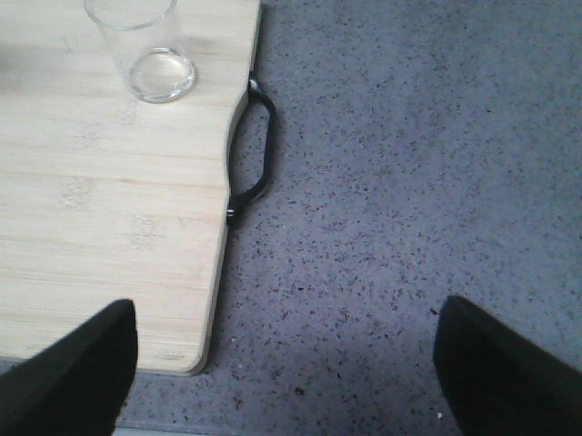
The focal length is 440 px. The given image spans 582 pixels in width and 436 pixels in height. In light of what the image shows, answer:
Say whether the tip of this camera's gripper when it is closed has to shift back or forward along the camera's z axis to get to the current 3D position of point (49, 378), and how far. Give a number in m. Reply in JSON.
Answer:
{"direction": "back", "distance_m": 0.040}

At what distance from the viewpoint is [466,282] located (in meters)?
0.26

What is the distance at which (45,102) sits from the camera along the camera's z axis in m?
0.29

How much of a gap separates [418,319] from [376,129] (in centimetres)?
13.1

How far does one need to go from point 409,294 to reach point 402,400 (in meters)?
0.06

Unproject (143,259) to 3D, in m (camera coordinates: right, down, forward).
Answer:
(-0.081, 0.027, 0.239)

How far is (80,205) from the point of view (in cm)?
25.3

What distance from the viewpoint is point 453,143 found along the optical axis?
30.2 cm

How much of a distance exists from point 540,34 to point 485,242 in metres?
0.20

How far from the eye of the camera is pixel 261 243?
0.26 m

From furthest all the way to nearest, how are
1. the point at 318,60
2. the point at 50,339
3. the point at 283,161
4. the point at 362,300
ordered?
1. the point at 318,60
2. the point at 283,161
3. the point at 362,300
4. the point at 50,339

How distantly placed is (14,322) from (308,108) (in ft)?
0.71

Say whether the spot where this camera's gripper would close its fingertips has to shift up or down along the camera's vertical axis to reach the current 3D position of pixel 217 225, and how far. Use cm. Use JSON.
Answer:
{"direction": "up", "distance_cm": 2.2}

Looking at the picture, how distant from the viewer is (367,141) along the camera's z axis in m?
0.30

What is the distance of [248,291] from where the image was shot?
0.25m

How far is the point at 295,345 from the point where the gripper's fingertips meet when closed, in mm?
128

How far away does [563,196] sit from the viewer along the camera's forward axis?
28.5cm

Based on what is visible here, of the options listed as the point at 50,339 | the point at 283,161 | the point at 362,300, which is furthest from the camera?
the point at 283,161

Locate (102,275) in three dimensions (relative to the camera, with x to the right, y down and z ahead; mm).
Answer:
(-101, 35, 235)

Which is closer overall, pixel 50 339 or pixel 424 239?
pixel 50 339

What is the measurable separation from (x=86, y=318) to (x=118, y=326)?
142 mm

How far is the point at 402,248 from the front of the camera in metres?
0.27

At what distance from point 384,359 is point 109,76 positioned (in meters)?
0.25

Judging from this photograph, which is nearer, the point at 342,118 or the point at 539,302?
the point at 539,302

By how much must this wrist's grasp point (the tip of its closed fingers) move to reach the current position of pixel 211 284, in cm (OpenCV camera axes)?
(-4.4, 0.8, 11.7)

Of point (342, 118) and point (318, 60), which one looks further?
point (318, 60)

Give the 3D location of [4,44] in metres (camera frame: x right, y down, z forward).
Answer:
(-0.202, -0.114, 0.311)
